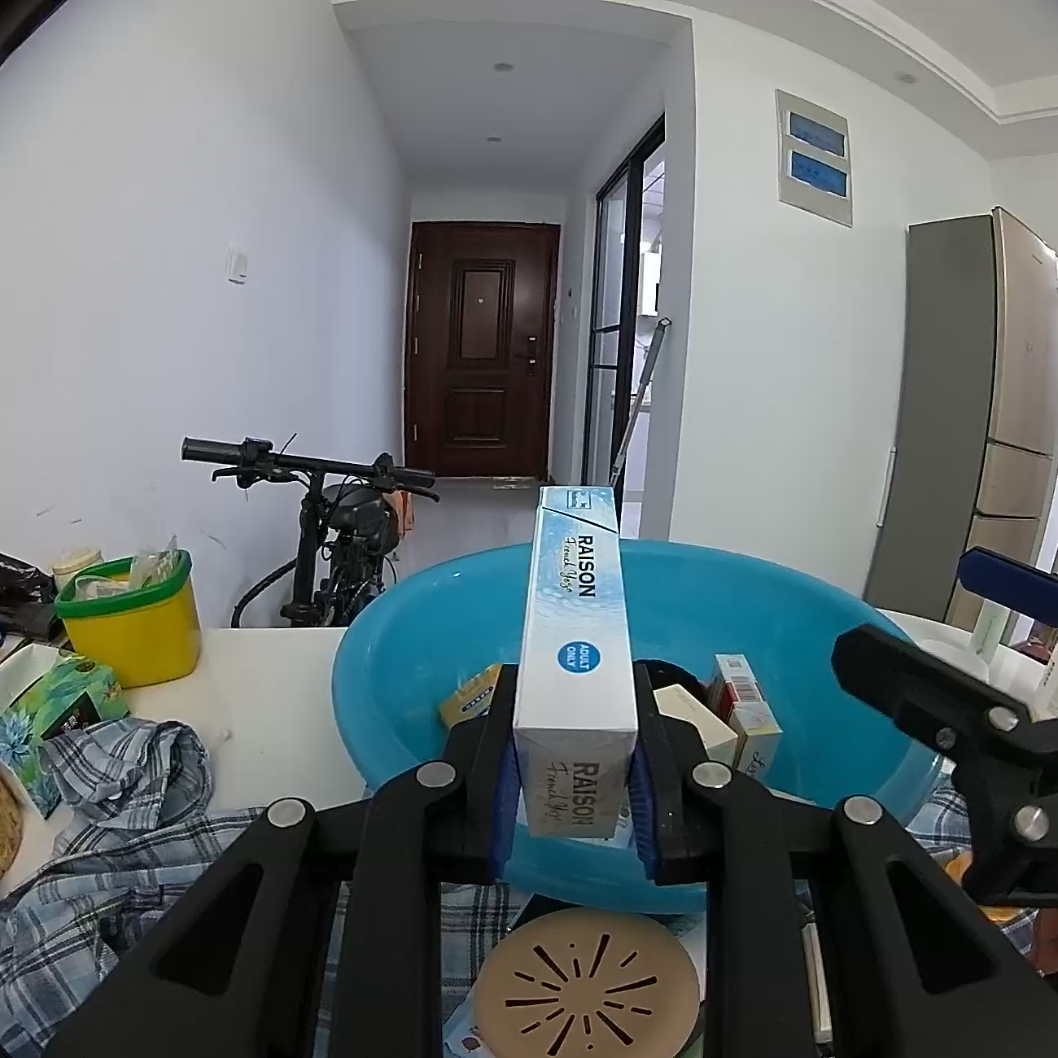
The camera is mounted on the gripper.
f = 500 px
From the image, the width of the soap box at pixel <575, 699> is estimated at 2 cm.
